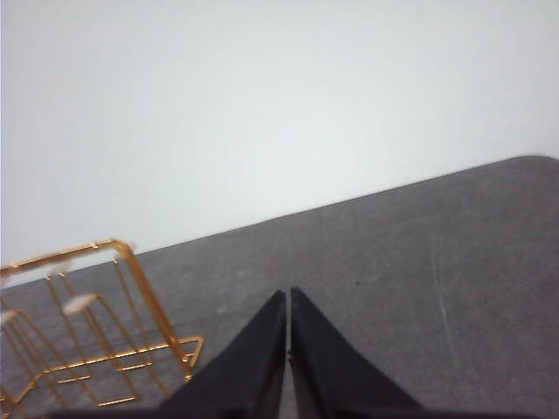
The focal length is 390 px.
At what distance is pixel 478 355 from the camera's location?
1.123ft

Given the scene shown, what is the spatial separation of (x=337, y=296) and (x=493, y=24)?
0.491 meters

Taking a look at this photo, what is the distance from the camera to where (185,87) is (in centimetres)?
67.4

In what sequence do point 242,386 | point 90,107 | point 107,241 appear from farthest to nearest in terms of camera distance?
point 90,107 > point 107,241 > point 242,386

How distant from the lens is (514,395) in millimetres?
299

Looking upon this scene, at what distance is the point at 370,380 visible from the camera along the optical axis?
0.075 metres

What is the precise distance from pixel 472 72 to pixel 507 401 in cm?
52.5

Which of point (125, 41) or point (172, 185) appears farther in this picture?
point (172, 185)

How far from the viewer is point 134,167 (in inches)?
28.90

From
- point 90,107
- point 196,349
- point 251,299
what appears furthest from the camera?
point 90,107

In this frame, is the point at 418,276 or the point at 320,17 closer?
the point at 418,276

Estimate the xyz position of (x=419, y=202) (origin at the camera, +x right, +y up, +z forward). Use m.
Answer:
(0.218, 0.009, 0.649)

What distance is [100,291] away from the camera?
2.266ft

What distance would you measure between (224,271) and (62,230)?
15.63 inches

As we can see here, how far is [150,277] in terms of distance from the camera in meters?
0.683

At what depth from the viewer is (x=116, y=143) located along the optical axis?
71.8 cm

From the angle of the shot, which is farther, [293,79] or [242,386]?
[293,79]

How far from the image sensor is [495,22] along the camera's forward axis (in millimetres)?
616

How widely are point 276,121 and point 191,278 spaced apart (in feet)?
0.989

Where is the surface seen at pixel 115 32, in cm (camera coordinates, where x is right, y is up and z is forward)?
(-27.8, 28.5, 64.4)

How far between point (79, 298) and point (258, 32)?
0.482 m

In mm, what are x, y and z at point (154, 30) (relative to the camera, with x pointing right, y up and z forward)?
(-214, 287, 641)

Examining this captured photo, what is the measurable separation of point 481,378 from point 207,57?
58.7 centimetres
